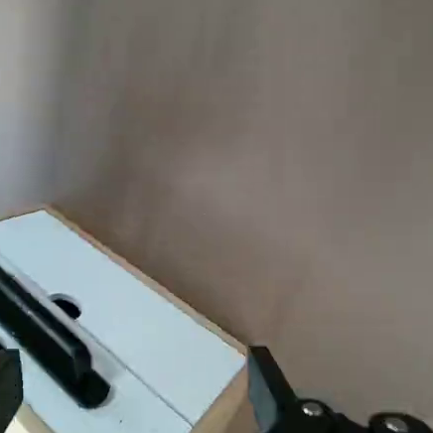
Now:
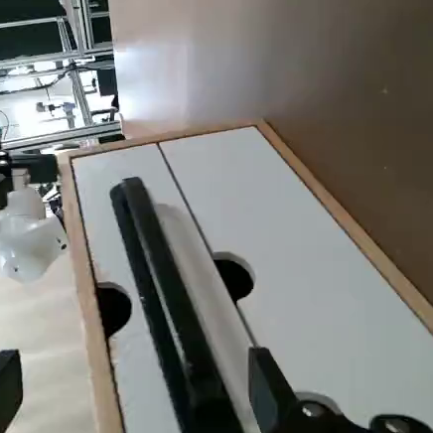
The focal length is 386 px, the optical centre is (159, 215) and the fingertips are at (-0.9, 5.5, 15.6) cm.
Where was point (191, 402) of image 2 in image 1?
[77, 376]
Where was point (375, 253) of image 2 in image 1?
[145, 278]
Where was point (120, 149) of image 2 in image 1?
out of view
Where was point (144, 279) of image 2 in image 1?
[11, 319]
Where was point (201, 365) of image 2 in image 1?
[80, 347]
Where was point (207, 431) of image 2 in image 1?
[91, 387]
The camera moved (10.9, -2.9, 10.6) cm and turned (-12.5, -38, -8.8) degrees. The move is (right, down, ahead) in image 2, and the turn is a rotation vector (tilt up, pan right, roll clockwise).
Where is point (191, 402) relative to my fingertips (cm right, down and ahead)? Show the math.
Match in image 1: (77, 376)
Lens distortion: small
Without the rotation = (77, 376) rotated by (12.5, 38, 8.8) degrees = (325, 295)
Shift in x = 325 − 191 = 134 px
Pixels from centre = 325 − 159 = 166 px
Depth = (focal length × move right − pixels from centre × move ahead) ÷ shift = (386 × 10.9 − 166 × 10.6) ÷ 134 = (4207.4 − 1759.6) ÷ 134 = 2447.8 ÷ 134 = 18.3 cm
Right of the camera = (x − centre x) × depth ÷ focal length = (191 − 159) × 18.3 ÷ 386 = 1.5 cm
Down from the camera = (y − centre y) × depth ÷ focal length = (402 − 215) × 18.3 ÷ 386 = 8.9 cm
Offset = (right, down, depth) − fingertips = (1.5, 8.9, 18.3) − (-0.9, 5.5, 15.6) = (2.4, 3.4, 2.7) cm
If I closed now, would that point be between the fingertips? no
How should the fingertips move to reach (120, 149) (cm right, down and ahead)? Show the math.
Match in image 1: out of view, so can't triangulate
Depth ≈ 35.8 cm
Right of the camera = (x − centre x) × depth ÷ focal length = (120 − 159) × 35.8 ÷ 386 = -3.6 cm
Down from the camera = (y − centre y) × depth ÷ focal length = (149 − 215) × 35.8 ÷ 386 = -6.1 cm
Offset = (right, down, depth) − fingertips = (-3.6, -6.1, 35.8) − (-0.9, 5.5, 15.6) = (-2.7, -11.6, 20.2) cm
If I closed now, would that point be between the fingertips? no
